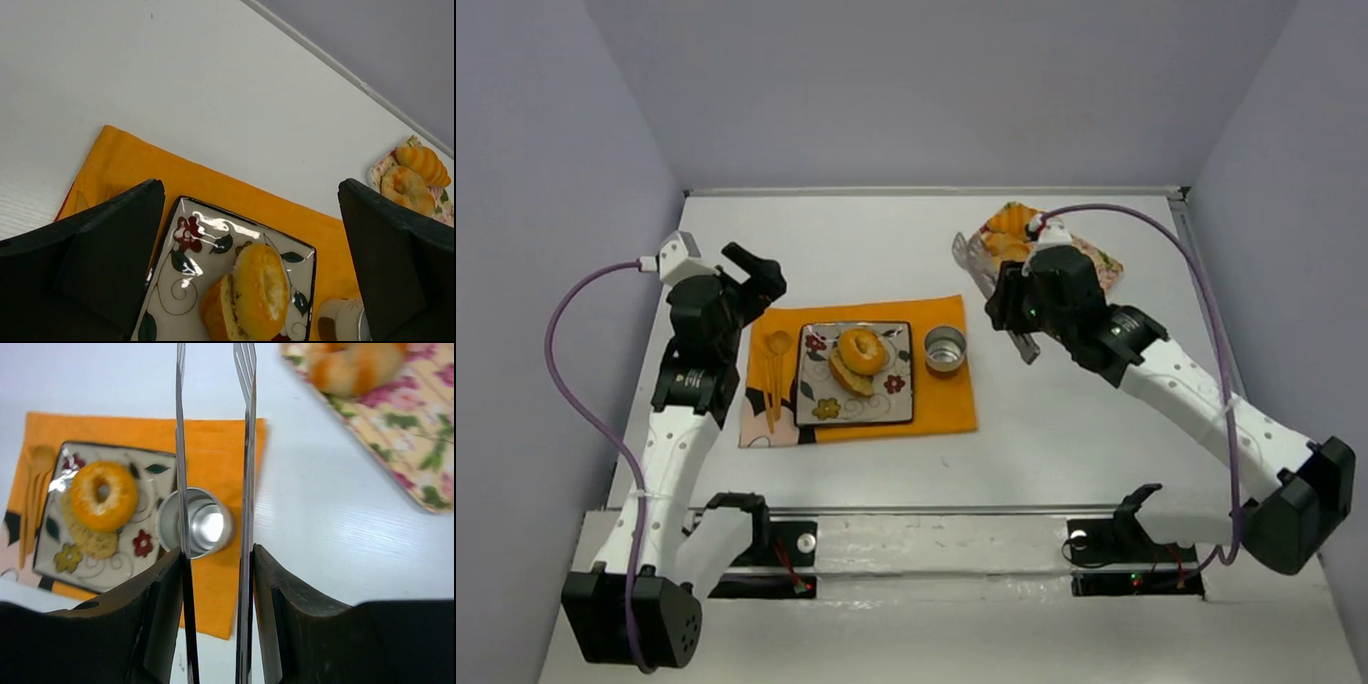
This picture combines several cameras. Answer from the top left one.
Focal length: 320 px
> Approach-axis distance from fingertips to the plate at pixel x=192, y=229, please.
7.4cm
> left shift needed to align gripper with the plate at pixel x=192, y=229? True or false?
true
